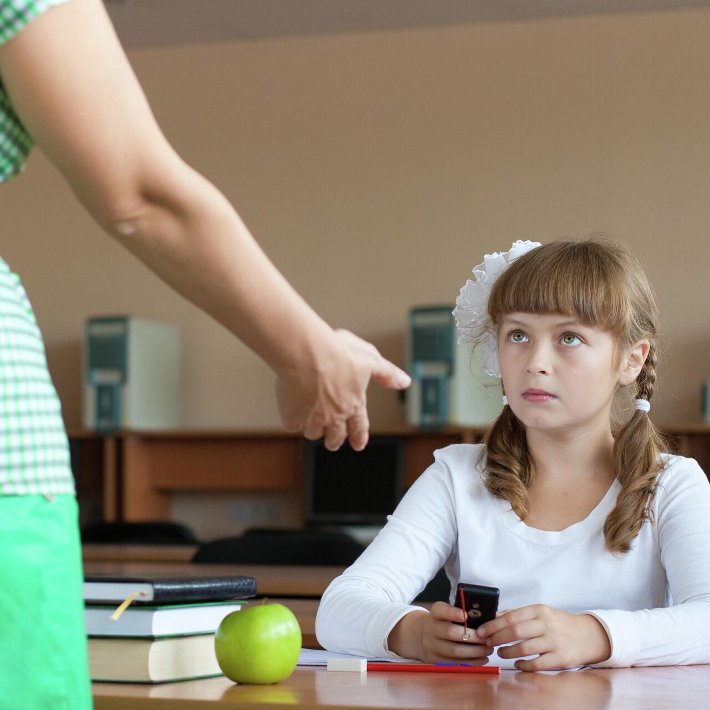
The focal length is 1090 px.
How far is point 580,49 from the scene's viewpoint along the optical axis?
5512mm

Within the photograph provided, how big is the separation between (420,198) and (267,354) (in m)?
4.93

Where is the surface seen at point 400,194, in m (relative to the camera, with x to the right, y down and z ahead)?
(0.24, -0.85, 5.76)

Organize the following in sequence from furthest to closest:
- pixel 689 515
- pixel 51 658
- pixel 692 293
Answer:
pixel 692 293, pixel 689 515, pixel 51 658

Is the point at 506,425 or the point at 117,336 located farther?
the point at 117,336

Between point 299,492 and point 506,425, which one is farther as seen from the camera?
point 299,492

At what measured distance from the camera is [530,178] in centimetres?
555

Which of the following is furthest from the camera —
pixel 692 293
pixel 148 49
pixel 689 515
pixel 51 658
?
pixel 148 49

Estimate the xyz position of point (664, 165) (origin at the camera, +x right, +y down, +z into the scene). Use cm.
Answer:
(153, -93, 537)

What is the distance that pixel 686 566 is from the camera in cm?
155

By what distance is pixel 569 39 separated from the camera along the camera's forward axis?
18.1 ft

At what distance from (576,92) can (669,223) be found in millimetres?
825

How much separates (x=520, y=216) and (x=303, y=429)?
472 cm

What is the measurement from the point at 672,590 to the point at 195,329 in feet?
15.5

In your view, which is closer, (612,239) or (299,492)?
(612,239)

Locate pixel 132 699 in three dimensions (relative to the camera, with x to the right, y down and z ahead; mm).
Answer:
(-201, 311, 982)

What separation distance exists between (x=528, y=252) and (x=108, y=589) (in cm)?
99

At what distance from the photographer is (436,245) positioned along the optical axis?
568 centimetres

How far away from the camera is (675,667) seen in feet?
4.44

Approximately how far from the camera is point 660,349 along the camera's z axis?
6.32 feet

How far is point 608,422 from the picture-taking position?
1.80m

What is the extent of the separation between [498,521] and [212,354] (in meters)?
4.41

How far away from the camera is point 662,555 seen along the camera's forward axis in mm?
1624
